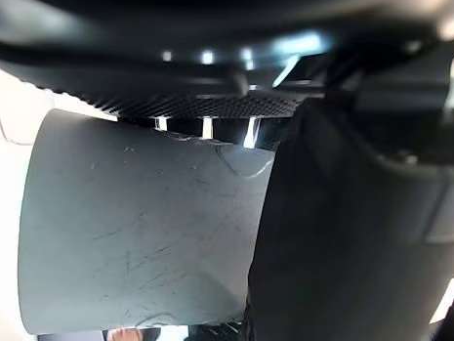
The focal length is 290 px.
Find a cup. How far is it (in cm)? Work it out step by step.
Pixel: (129, 228)
Opposite edges: (119, 326), (157, 131)
Size in the image = √((157 - 119)² + (326 - 131)²) = 199 px
True size ≈ 5.9 cm
Distance from the camera = focal length · true size / size in the image = 290 · 5.9 / 199 = 8.6 cm
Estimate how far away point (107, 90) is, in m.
0.06
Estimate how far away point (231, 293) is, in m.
0.09
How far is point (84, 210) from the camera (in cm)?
7.9
